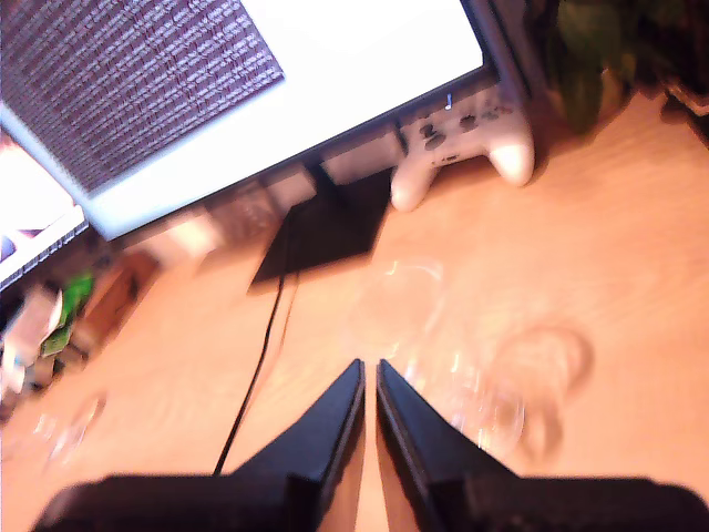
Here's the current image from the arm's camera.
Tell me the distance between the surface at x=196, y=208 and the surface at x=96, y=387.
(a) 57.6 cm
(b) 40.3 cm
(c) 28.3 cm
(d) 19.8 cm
c
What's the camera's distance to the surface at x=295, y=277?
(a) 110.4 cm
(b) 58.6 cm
b
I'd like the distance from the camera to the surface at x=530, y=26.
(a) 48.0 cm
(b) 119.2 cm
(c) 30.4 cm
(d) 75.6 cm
a
